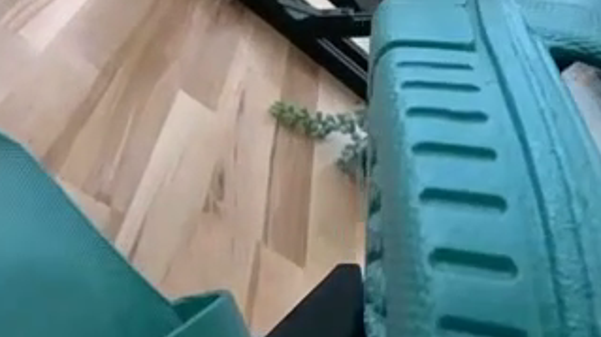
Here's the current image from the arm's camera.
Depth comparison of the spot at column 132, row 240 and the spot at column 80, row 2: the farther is the spot at column 80, row 2.
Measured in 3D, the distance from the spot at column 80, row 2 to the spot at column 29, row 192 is 22.0 cm.
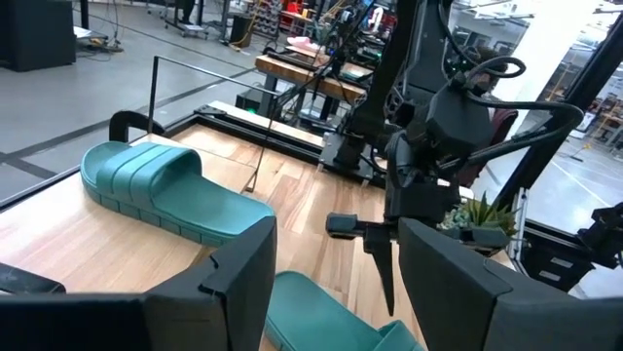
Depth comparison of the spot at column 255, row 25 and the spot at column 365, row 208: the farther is the spot at column 255, row 25.
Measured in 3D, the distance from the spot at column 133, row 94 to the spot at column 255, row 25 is 271.4 cm.
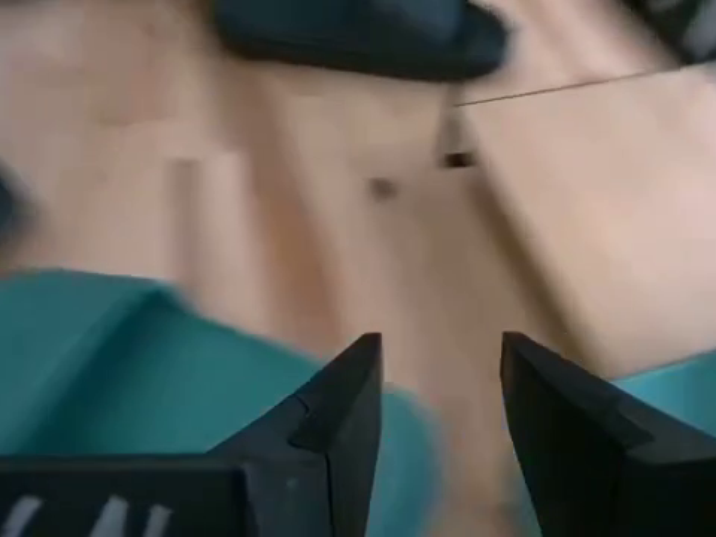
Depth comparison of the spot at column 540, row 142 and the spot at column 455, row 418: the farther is the spot at column 540, row 142.
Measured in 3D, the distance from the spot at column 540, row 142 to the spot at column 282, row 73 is 21.2 cm.
